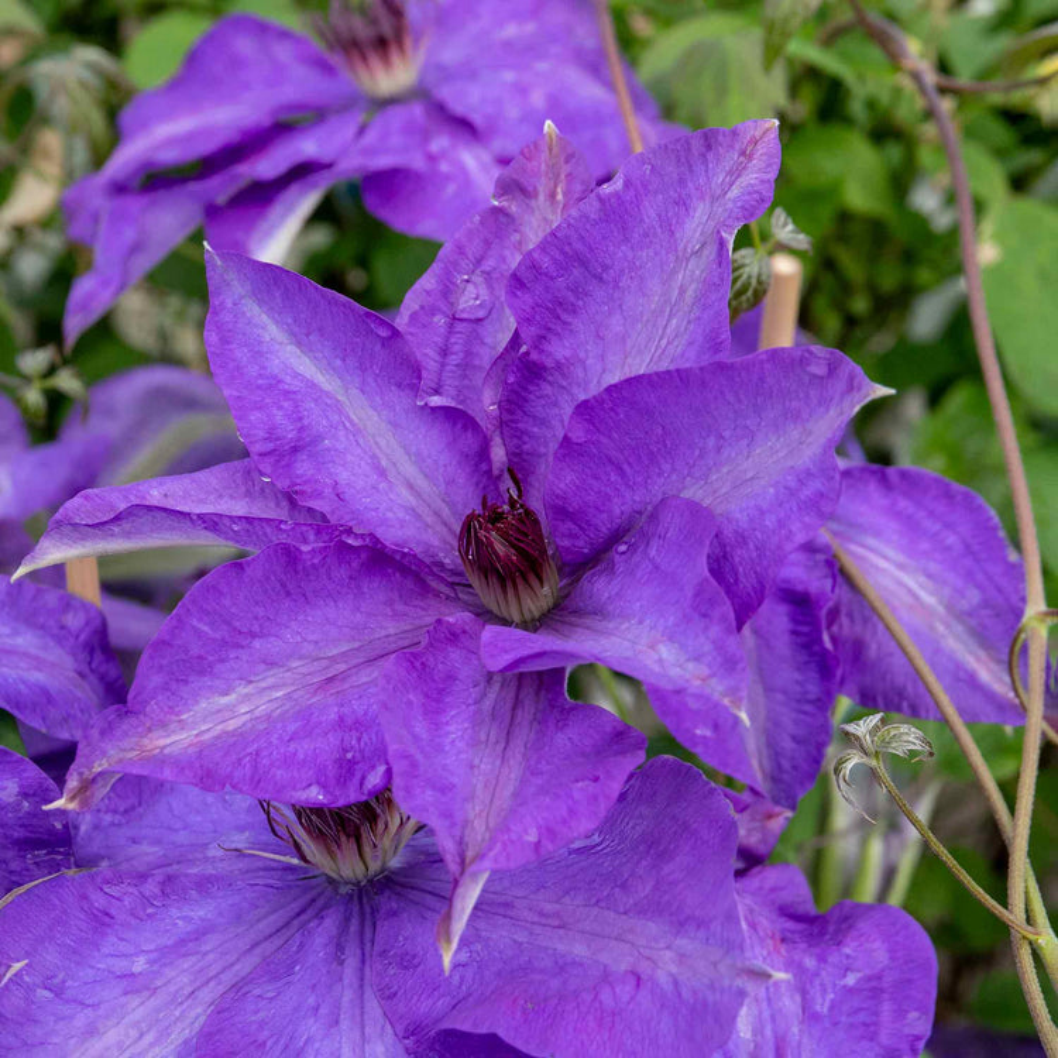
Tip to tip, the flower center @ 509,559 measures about 2 cm.
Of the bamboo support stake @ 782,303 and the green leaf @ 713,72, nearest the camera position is the bamboo support stake.
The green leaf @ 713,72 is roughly 3 cm across.
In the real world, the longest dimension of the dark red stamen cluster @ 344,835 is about 2 cm.
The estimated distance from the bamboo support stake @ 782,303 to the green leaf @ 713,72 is 11 cm.
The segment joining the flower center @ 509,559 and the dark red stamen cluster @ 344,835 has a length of 5 cm.
